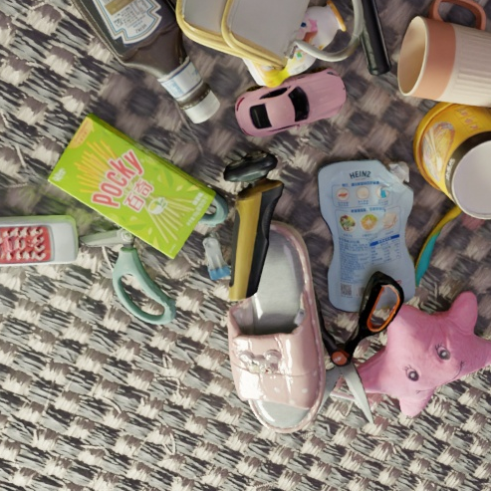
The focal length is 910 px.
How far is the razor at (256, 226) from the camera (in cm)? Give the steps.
Opposite edges: (247, 154), (254, 294)
True size across the view ≈ 15.3 cm
Apparent size = √((254 - 247)² + (294 - 154)²) = 140 px
Depth = focal length × true size / apparent size = 910 × 15.3 / 140 = 99.5 cm
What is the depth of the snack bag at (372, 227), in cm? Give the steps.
Opposite edges: (344, 161), (357, 312)
True size across the view ≈ 17.8 cm
Apparent size = √((357 - 344)² + (312 - 161)²) = 152 px
Depth = focal length × true size / apparent size = 910 × 17.8 / 152 = 106.6 cm
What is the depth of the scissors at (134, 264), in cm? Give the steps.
Opposite edges: (80, 243), (224, 197)
True size across the view ≈ 16.9 cm
Apparent size = √((224 - 80)² + (243 - 197)²) = 151 px
Depth = focal length × true size / apparent size = 910 × 16.9 / 151 = 101.8 cm
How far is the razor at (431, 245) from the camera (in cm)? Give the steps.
Opposite edges: (459, 207), (415, 283)
True size across the view ≈ 10.6 cm
Apparent size = √((459 - 415)² + (283 - 207)²) = 88 px
Depth = focal length × true size / apparent size = 910 × 10.6 / 88 = 109.6 cm
